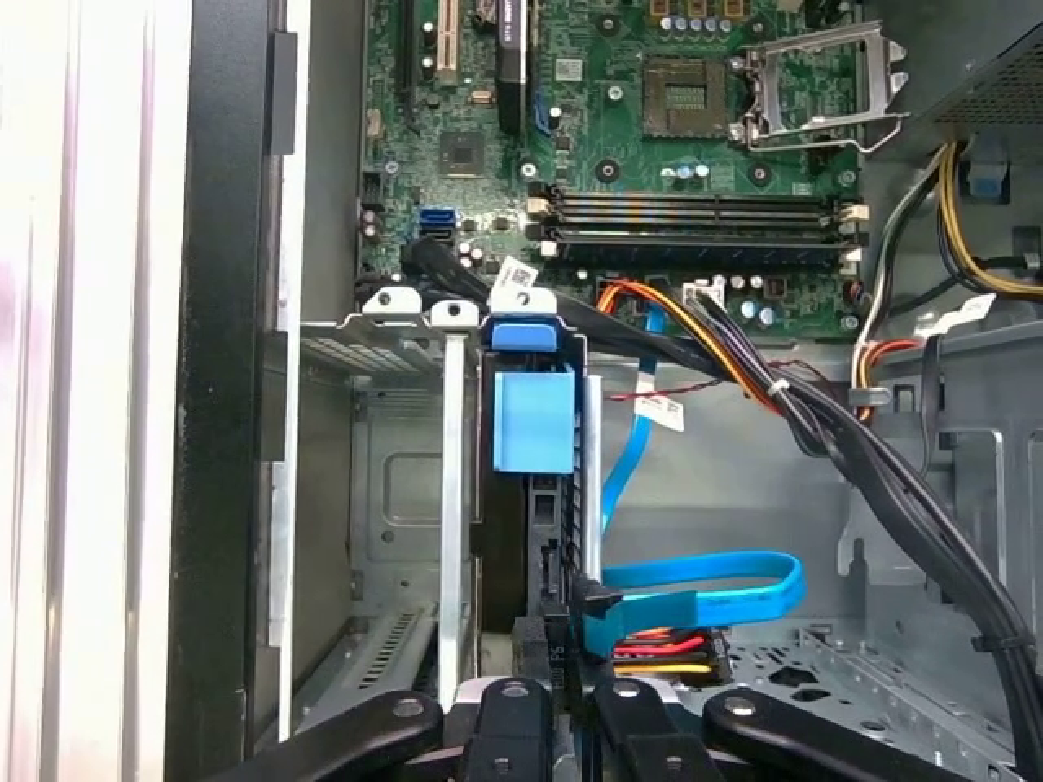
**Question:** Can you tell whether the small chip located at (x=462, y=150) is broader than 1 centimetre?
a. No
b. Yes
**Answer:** b. Yes

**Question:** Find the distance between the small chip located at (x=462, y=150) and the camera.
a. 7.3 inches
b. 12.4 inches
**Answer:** b. 12.4 inches

